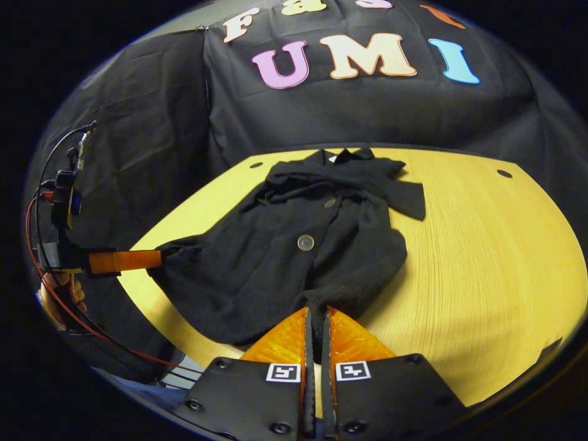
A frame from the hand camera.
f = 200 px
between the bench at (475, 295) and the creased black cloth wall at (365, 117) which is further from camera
creased black cloth wall
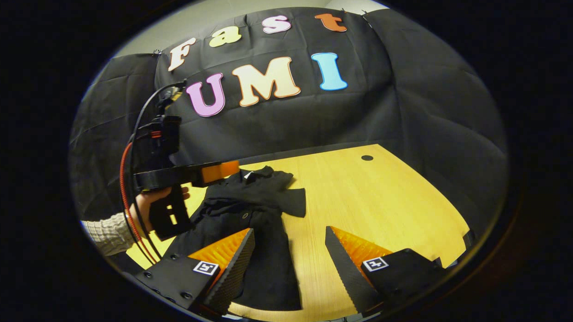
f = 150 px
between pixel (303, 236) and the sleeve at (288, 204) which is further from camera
sleeve at (288, 204)
